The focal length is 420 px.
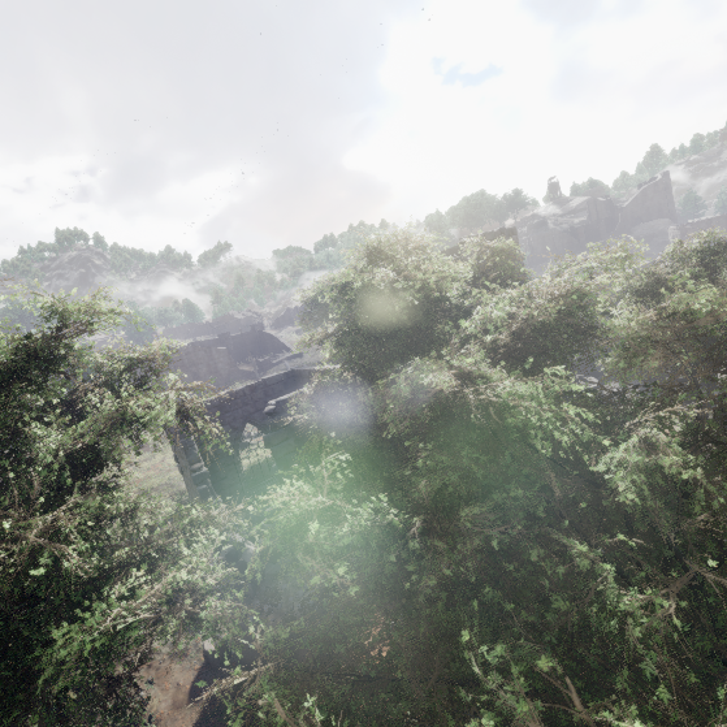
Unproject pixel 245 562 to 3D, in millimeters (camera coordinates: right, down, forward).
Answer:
(-3486, 5830, 12392)

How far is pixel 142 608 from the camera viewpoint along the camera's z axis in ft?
16.3

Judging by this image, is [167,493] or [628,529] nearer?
[628,529]

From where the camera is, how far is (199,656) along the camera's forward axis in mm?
10170

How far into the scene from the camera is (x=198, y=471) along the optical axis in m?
14.8

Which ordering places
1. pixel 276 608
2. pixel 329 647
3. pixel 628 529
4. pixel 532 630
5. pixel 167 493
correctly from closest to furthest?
pixel 532 630 < pixel 329 647 < pixel 628 529 < pixel 276 608 < pixel 167 493

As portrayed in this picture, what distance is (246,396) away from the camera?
58.1 feet

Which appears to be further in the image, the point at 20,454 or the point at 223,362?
the point at 223,362

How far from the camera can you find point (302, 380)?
18.4 m

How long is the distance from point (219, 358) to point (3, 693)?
44224mm

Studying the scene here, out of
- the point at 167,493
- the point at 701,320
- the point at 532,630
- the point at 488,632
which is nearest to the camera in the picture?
the point at 532,630

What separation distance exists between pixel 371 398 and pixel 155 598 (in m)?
3.53

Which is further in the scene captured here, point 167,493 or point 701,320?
point 167,493

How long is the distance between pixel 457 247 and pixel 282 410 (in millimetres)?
15040

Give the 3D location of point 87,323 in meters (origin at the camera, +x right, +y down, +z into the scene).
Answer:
(-4.39, -0.64, 6.58)

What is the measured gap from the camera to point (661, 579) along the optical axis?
3017 millimetres

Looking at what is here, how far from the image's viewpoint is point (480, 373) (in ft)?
13.9

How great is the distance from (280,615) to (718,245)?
61.3 feet

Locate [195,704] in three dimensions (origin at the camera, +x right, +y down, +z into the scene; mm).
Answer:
(-3580, 7243, 9085)

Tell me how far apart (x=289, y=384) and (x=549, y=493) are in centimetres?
1596

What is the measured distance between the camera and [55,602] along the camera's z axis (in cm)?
425

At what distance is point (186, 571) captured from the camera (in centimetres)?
505

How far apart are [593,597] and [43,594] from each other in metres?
5.65
